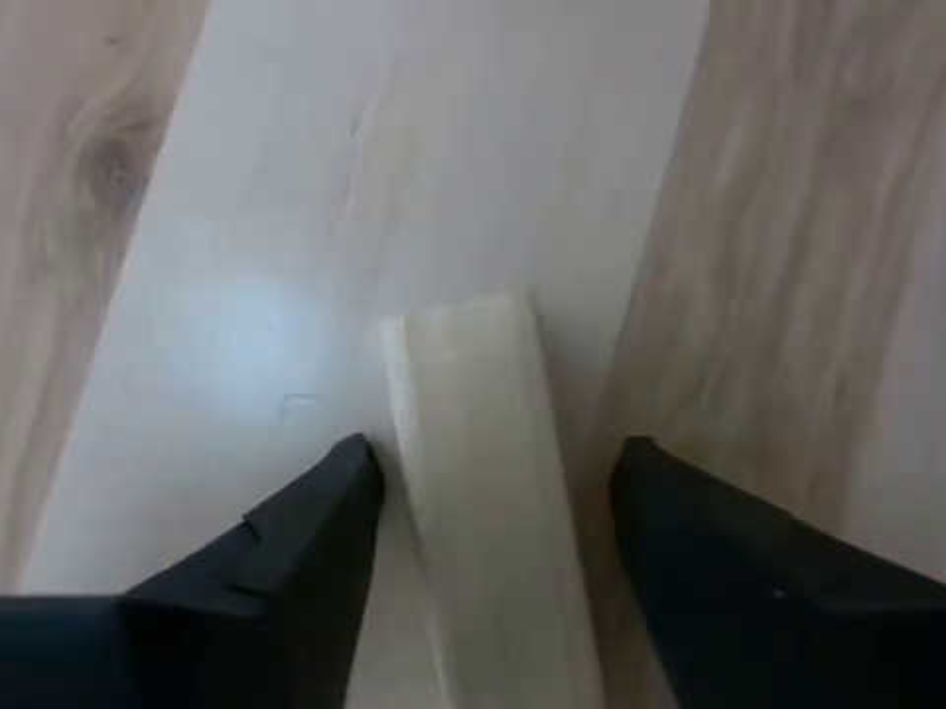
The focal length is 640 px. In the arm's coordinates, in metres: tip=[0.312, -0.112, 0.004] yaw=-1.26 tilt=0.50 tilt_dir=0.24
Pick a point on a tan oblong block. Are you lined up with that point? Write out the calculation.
Tan oblong block: at (485, 501)
Going straight down, the gripper lands at: (490, 472)
Error right in the image: about -0.003 m
Error up in the image: about -0.003 m
Image right, in the arm's axes = (cos(yaw), sin(yaw)) = (cos(-1.26), sin(-1.26)) = (0.306, -0.952)
Image up, in the arm's axes = (-sin(yaw), cos(yaw)) = (0.952, 0.306)
Move = error right * image right + error up * image up = -0.003 * (0.306, -0.952) + (-0.003) * (0.952, 0.306) = (-0.004, 0.002) m
Target = tip + move = (0.312, -0.112) + (-0.004, 0.002) = (0.308, -0.110) m
Length of the move = sqrt((-0.004)^2 + 0.002^2) = 0.004 m
Lined up (within 0.02 m)? 0.004 < 0.02, so yes
